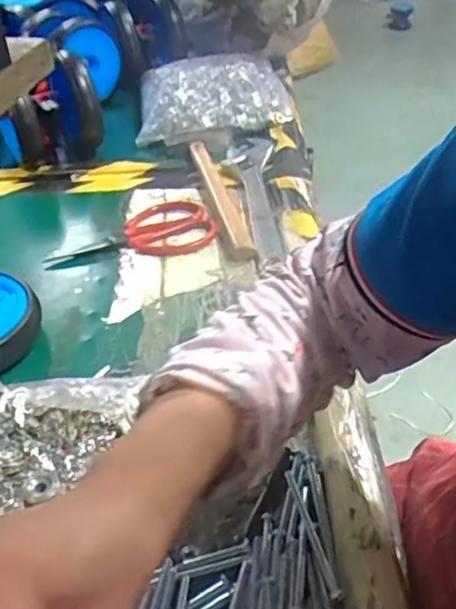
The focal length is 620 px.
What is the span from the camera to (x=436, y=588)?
0.37 meters

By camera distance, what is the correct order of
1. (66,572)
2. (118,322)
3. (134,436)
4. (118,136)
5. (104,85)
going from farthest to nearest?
(104,85) > (118,136) > (118,322) > (134,436) > (66,572)

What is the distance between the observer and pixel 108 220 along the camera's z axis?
755mm

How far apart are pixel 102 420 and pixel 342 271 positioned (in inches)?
9.55

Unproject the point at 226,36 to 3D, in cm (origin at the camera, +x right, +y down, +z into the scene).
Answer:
(-0.2, -46.1, 105.4)

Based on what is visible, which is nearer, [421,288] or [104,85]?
[421,288]

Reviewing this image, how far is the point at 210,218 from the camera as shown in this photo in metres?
0.73

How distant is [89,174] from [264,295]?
0.52 meters

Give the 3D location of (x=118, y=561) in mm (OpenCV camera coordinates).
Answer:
(-42, 98, 237)

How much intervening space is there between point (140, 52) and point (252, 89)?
8.27 inches

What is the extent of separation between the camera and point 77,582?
0.723 feet

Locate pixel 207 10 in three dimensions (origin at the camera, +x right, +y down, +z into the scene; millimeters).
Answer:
(-34, -495, 1032)

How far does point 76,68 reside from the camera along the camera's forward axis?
0.82 m

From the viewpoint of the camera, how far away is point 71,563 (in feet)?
0.73

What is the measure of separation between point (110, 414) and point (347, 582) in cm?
22.4

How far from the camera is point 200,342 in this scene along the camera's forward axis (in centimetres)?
35.3

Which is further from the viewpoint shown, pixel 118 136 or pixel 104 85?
pixel 104 85

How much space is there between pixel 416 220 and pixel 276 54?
0.86 meters

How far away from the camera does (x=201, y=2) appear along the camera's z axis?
1.02 metres

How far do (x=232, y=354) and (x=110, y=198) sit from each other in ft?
1.68

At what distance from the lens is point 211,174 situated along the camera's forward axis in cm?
80.6

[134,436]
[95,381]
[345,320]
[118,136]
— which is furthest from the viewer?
[118,136]

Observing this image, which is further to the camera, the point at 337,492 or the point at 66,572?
the point at 337,492
